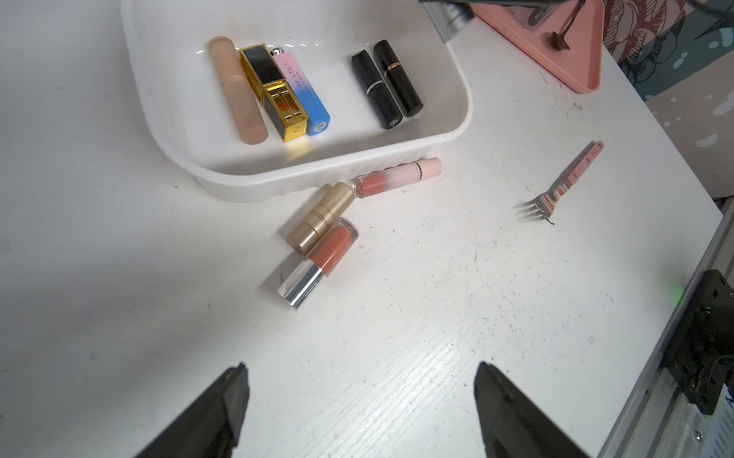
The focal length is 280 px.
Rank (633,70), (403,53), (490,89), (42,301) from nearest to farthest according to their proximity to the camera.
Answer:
(42,301) < (403,53) < (490,89) < (633,70)

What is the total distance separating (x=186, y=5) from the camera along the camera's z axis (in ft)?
0.66

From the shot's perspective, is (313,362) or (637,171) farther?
(637,171)

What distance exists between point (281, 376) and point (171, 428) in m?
0.14

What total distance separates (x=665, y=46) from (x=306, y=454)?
795 millimetres

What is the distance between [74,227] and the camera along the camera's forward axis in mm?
178

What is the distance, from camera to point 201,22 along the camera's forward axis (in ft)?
0.71

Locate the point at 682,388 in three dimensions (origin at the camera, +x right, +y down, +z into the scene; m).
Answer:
(0.365, 0.173, 0.334)

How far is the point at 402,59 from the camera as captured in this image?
0.29m

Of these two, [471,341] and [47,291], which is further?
[471,341]

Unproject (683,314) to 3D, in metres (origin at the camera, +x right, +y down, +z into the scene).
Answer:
(0.414, 0.104, 0.374)

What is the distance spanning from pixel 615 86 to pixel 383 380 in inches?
23.31

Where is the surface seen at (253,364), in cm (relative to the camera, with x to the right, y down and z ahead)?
(-7.9, 8.8, 19.4)

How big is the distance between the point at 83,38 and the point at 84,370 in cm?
23.0

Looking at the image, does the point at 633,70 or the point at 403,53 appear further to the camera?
the point at 633,70

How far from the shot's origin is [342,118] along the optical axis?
0.27m

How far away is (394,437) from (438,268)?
0.13 meters

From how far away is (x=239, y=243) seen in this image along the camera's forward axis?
0.21m

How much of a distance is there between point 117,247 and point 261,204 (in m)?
0.10

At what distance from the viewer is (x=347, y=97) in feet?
0.91

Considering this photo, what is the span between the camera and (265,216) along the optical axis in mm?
223

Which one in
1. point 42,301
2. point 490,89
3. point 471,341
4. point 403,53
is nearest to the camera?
point 42,301

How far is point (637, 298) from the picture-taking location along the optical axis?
1.157 feet
